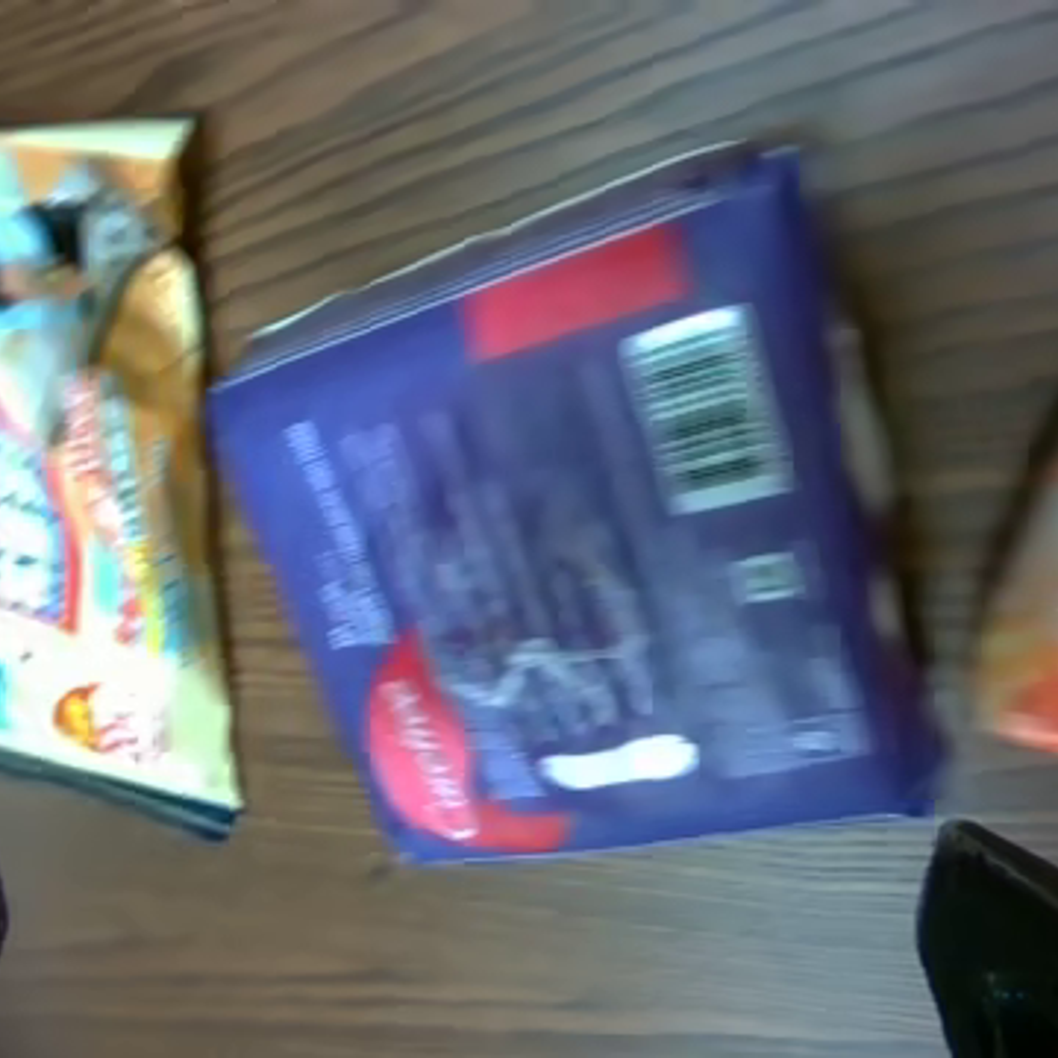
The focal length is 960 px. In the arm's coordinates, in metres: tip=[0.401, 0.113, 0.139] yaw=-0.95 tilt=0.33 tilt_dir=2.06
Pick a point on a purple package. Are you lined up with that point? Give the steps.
Purple package: at (553, 445)
Spot straight below the gripper: (615, 550)
Offset right in the picture ≈ -0.012 m
Offset up in the picture ≈ 0.017 m
Picture right, in the arm's axes = (cos(yaw), sin(yaw)) = (cos(-0.95), sin(-0.95)) = (0.582, -0.813)
Picture up, in the arm's axes = (-sin(yaw), cos(yaw)) = (0.813, 0.582)
Move = offset right × picture right + offset up × picture up = -0.012 × (0.582, -0.813) + 0.017 × (0.813, 0.582) = (0.007, 0.020) m
New position = tip + move = (0.401, 0.113) + (0.007, 0.020) = (0.408, 0.133) m
Distance to move = √(0.007² + 0.020²) = 0.021 m
Lined up (within 0.02 m)? 0.021 ≥ 0.02, so no
